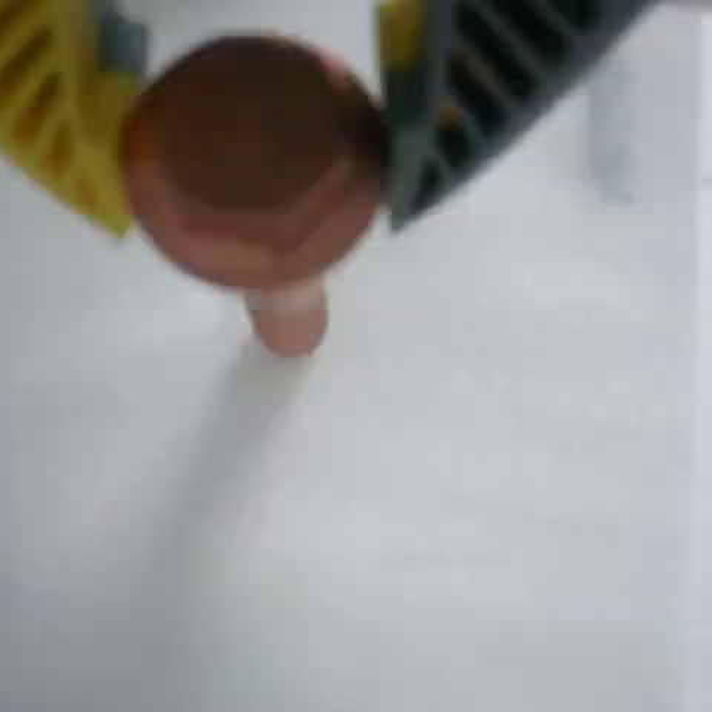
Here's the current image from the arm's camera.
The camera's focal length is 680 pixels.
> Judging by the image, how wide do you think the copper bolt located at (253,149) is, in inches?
1.3 inches
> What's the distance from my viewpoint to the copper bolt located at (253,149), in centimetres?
8.1 centimetres
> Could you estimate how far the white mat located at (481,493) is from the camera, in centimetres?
20.1 centimetres
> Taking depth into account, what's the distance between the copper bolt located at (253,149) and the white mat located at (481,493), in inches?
5.8 inches
